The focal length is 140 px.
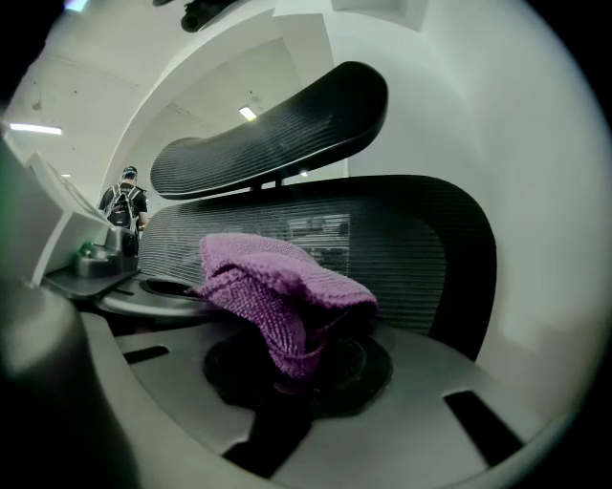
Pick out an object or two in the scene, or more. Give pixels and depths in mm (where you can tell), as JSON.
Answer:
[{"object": "backrest", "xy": [410, 239]}, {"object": "cloth", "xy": [278, 282], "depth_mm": 73}, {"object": "person", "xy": [125, 201]}]

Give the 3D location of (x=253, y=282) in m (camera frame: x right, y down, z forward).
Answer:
(-0.028, 0.022, 0.075)

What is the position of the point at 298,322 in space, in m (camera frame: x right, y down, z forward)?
(-0.003, 0.045, 0.075)

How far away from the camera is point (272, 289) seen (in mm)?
75

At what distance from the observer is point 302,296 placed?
0.08 metres

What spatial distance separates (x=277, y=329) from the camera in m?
0.07

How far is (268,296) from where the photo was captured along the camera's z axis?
2.95 inches

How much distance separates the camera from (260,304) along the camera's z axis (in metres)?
0.07

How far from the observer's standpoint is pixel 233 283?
0.07 m

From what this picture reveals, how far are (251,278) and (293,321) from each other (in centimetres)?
3.3

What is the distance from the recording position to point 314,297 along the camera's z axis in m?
0.07

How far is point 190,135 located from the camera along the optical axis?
2.31 metres
